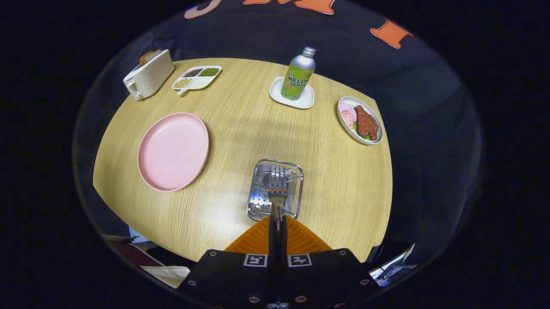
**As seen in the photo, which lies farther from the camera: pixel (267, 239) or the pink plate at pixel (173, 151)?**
The pink plate at pixel (173, 151)

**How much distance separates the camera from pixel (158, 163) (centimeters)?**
24.3 centimetres

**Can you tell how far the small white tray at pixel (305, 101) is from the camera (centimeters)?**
37.8 centimetres

